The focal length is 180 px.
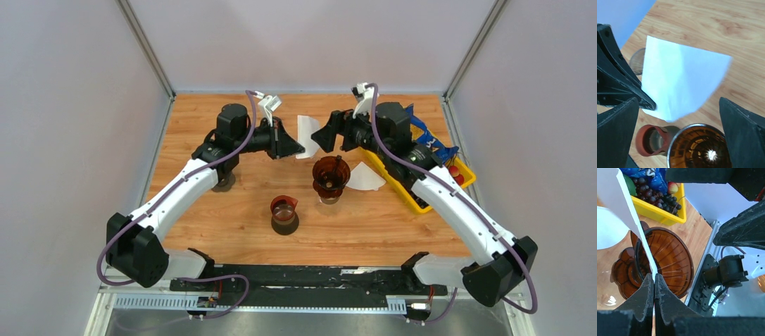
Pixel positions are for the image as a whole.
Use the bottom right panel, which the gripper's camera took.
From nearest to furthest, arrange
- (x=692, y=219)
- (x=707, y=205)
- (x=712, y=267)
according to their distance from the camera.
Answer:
(x=712, y=267), (x=692, y=219), (x=707, y=205)

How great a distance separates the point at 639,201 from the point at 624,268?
245mm

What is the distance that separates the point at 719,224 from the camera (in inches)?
32.64

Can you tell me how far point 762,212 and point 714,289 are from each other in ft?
1.769

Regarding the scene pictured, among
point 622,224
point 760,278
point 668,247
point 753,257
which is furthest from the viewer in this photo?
point 760,278

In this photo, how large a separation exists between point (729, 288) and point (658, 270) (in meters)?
0.483

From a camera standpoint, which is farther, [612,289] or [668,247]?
[612,289]

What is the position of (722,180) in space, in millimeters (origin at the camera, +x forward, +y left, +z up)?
(200, -43, 76)

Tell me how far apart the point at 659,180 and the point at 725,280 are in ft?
1.141

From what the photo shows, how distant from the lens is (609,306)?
0.373m

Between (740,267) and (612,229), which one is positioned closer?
(612,229)

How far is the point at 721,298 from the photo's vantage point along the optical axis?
0.653 meters

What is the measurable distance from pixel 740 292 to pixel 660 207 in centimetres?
48.1

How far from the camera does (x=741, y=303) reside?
0.736m

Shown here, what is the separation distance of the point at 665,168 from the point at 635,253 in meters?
0.414

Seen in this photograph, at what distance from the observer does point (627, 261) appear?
10.25 inches

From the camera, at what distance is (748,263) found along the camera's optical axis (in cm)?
51.3

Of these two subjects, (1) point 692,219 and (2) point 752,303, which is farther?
(2) point 752,303

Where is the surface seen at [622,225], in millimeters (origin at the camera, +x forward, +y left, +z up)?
(466, 157, 72)

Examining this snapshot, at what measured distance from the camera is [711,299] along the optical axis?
60.9cm

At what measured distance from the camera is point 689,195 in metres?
0.779

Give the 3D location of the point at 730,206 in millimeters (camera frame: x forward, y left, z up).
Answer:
(770, -200, 185)

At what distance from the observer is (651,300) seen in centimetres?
9.0
